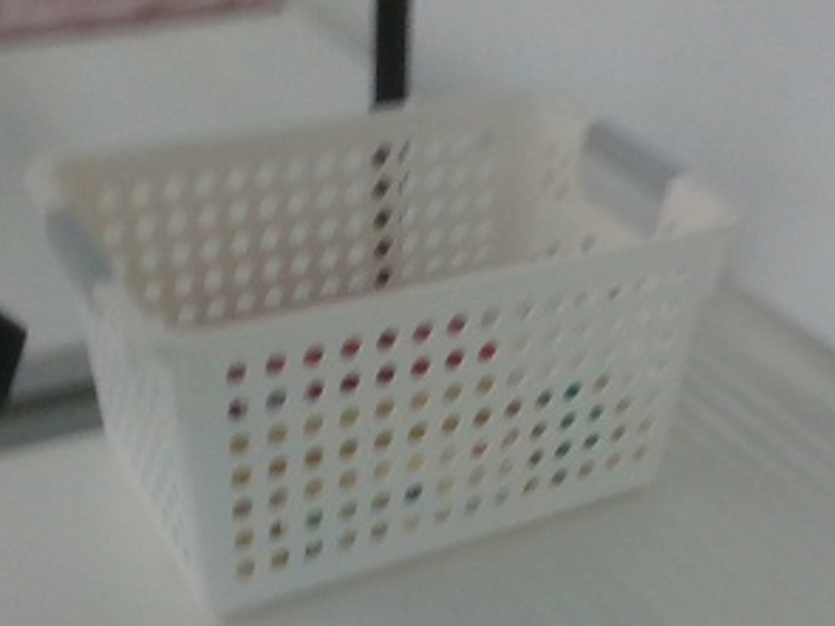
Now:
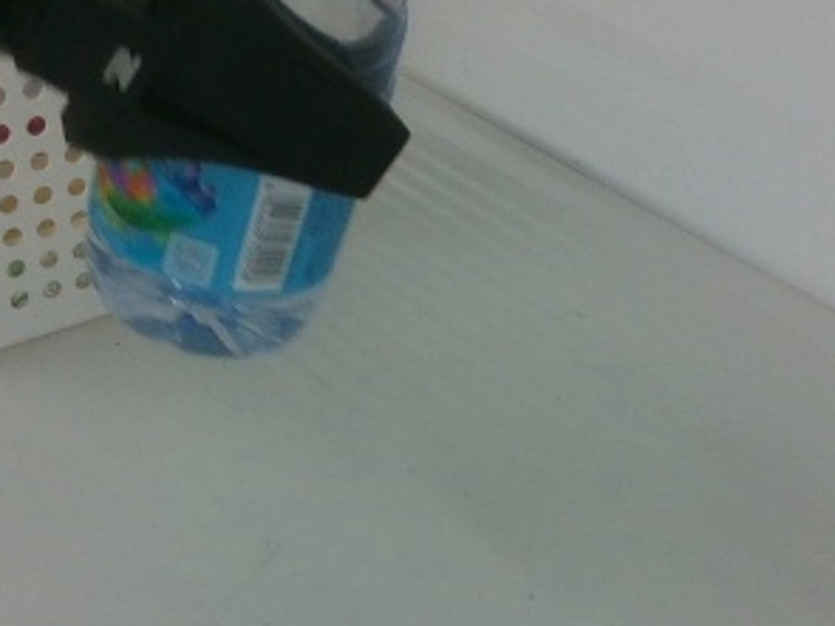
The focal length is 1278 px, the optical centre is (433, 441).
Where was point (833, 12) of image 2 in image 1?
out of view
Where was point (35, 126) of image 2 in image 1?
[350, 381]
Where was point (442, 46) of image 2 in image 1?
[779, 278]
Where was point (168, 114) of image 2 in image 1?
moved
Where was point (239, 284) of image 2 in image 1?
moved
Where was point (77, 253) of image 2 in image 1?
[377, 504]
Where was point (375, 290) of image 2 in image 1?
[688, 556]
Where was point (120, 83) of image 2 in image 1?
moved
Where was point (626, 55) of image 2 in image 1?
out of view
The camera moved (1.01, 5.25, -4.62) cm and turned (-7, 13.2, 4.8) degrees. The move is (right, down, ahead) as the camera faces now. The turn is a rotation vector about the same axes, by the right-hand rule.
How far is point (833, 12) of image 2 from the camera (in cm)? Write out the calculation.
Same point in image 1: out of view, so can't triangulate
Depth by eye ≈ 62.5 cm
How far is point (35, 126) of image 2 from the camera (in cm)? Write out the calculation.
Same point in image 1: (350, 381)
Lens distortion: small
Without the rotation = (350, 381) rotated by (7, -13.2, -4.8) degrees = (29, 237)
Parallax in y = 237 − 126 = 111 px
Pixels from centre = 237 − 441 = -204 px
Depth = (focal length × move down − pixels from centre × move ahead) / parallax = (1278 × 5.25 − (-204) × (-4.62)) / 111 = (6709.5 − 942.48) / 111 = 5767.02 / 111 = 52.0 cm
